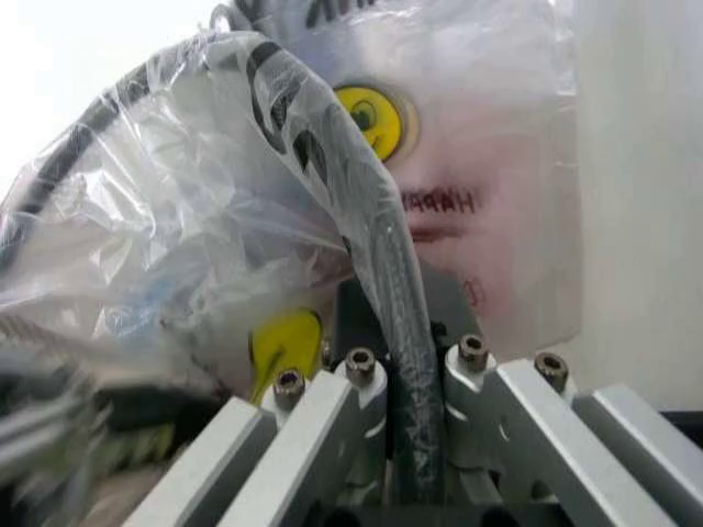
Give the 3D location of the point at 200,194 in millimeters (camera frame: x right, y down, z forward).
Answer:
(-65, -24, 156)

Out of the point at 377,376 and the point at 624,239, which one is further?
the point at 624,239

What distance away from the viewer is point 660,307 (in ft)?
1.066

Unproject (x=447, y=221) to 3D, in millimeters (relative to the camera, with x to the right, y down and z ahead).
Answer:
(86, -30, 305)

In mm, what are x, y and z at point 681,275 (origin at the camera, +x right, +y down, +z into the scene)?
(294, 5, 308)

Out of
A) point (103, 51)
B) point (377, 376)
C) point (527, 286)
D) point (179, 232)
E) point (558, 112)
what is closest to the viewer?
point (377, 376)

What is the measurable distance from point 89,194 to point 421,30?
21.9 centimetres

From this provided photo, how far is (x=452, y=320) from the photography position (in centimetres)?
10.4

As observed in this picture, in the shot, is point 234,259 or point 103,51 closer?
point 234,259

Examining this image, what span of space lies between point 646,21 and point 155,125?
0.317m

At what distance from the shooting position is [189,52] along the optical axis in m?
0.131

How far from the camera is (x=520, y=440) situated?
7.4cm

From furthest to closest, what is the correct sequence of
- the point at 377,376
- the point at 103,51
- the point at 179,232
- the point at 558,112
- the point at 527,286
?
the point at 103,51, the point at 527,286, the point at 558,112, the point at 179,232, the point at 377,376

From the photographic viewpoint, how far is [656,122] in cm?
26.7

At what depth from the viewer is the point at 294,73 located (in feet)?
0.362

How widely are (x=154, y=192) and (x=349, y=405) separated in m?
0.129

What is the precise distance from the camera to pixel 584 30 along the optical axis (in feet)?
0.836

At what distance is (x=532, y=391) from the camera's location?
7.4cm

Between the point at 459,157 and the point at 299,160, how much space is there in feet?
0.648

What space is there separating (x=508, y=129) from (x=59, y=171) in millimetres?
266

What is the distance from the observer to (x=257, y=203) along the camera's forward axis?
0.153 meters

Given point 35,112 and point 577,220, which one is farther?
point 35,112

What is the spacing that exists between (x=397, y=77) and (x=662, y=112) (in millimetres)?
201
